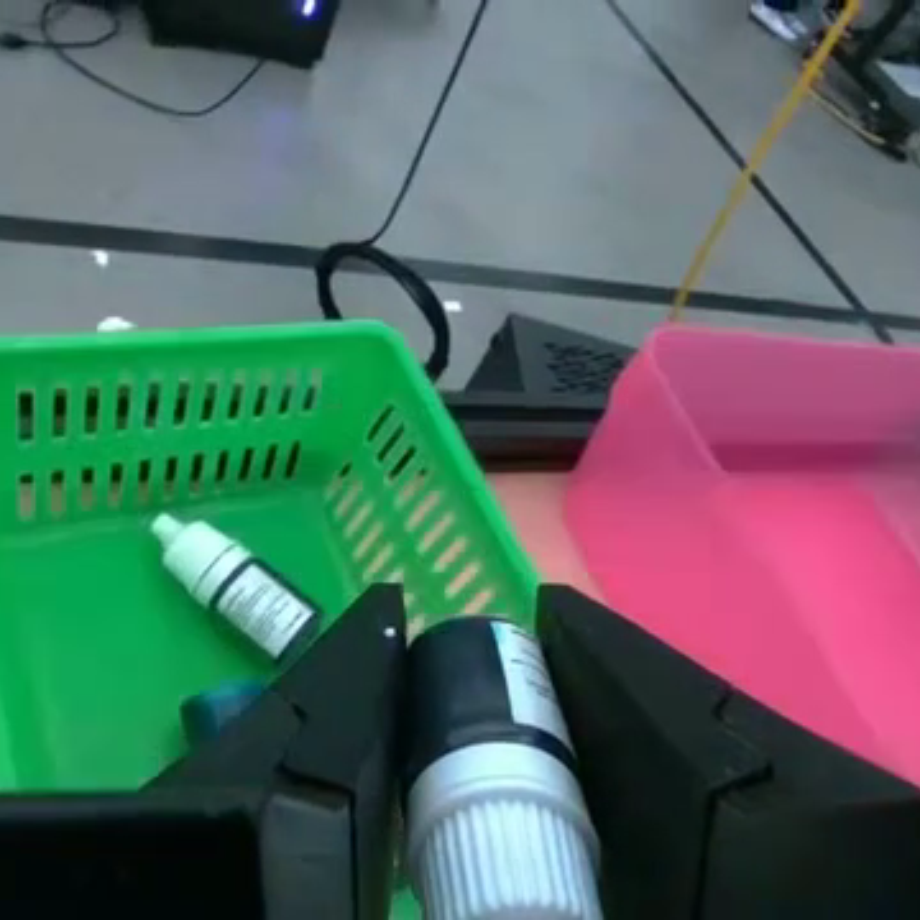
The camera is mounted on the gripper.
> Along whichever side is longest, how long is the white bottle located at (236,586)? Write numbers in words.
five centimetres
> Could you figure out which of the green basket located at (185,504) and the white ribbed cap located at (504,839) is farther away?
the green basket
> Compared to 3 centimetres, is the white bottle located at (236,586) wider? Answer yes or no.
no
